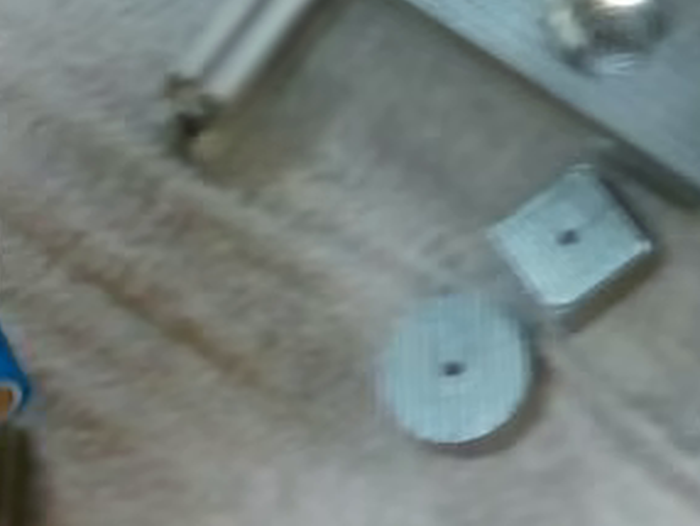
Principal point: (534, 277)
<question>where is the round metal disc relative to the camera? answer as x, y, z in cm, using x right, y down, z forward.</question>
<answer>(-2.5, 2.6, 47.8)</answer>
